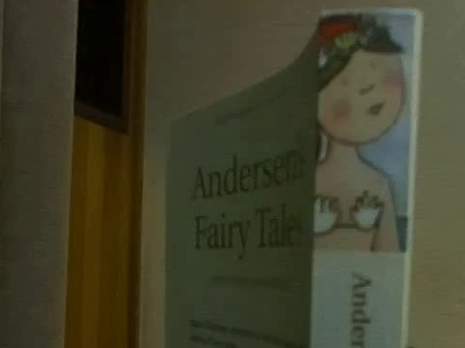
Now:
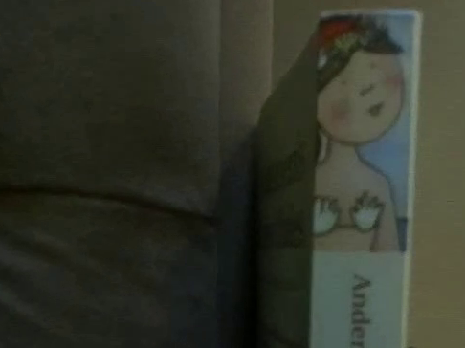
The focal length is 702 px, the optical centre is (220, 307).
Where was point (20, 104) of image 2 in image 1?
out of view
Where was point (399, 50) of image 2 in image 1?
moved
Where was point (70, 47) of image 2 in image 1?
out of view
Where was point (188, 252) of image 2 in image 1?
out of view
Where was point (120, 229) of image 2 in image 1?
out of view
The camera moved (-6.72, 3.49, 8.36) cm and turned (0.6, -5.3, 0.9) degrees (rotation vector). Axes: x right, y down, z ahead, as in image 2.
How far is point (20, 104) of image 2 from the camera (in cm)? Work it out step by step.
Match in image 1: out of view, so can't triangulate
Depth ≈ 17.1 cm
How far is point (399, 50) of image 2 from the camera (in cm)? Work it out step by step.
Match in image 1: it moved, so can't triangulate
Depth ≈ 13.5 cm
